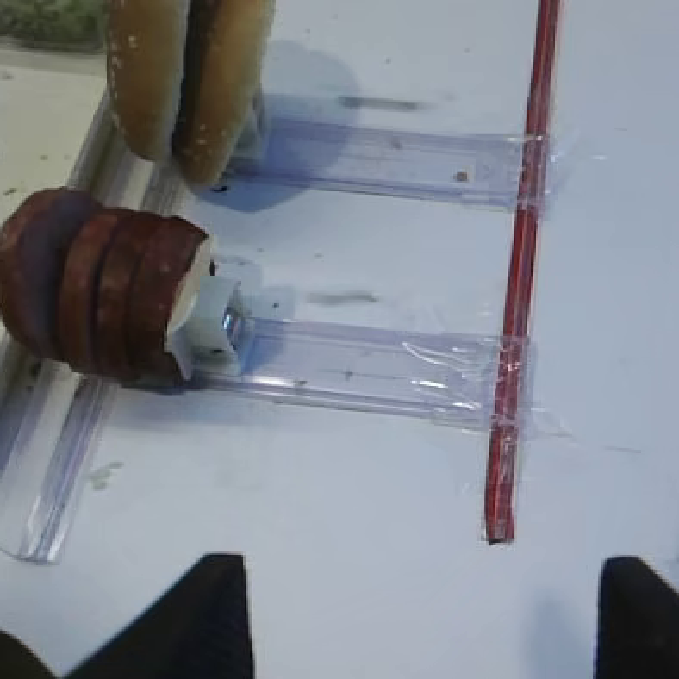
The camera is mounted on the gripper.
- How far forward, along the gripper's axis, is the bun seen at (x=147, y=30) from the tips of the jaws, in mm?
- 226 millimeters.
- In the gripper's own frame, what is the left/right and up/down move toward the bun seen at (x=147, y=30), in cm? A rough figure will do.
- 10 centimeters left, 8 centimeters up.
